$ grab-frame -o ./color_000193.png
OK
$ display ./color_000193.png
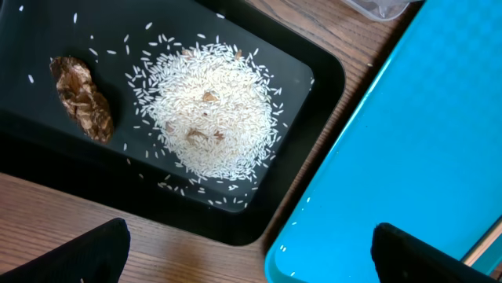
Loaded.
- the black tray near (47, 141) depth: 21.7 cm
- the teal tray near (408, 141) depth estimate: 27.3 cm
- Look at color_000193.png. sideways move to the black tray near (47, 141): left by 17.6 cm
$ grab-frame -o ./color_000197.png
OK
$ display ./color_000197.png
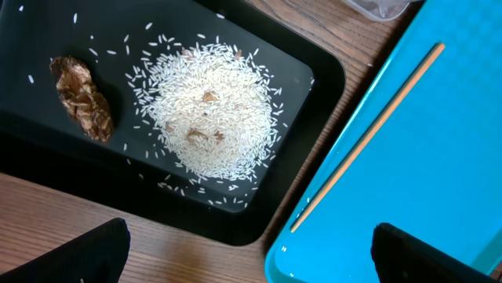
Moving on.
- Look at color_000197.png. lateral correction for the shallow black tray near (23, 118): left
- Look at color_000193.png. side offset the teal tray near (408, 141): right by 16.9 cm
